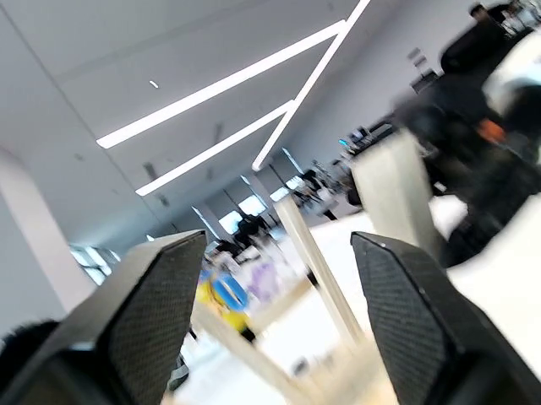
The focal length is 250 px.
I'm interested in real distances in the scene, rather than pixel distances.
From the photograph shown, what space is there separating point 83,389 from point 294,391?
0.957 ft

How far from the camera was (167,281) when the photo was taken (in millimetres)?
71

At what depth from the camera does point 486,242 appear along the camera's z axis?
15.3 centimetres

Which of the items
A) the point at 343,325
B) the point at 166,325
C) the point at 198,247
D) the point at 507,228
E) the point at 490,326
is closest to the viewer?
the point at 490,326

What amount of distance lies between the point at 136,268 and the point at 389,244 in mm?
69

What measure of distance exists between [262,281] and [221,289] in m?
0.208

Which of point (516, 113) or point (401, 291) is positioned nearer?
point (401, 291)

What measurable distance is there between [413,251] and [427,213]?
0.348 feet

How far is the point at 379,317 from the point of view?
7.8 centimetres

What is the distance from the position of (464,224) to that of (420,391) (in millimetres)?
140

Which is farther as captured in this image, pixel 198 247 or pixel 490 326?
pixel 198 247

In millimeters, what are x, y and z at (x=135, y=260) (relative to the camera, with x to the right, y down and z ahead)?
(-36, 10, 67)

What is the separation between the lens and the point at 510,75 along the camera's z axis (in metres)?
0.186

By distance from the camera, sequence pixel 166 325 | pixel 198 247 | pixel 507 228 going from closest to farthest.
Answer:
pixel 166 325 → pixel 198 247 → pixel 507 228

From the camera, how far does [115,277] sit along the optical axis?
6.1 cm

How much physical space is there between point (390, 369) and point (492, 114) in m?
0.173

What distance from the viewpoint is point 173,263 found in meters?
0.074

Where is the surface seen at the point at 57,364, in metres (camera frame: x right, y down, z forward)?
(-0.037, 0.024, 0.043)

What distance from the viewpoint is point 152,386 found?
0.064 m

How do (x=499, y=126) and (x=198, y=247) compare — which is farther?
(x=499, y=126)

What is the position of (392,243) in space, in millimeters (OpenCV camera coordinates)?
(35, 7, 76)

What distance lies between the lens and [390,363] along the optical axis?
7.2cm

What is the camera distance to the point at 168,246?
0.243 feet
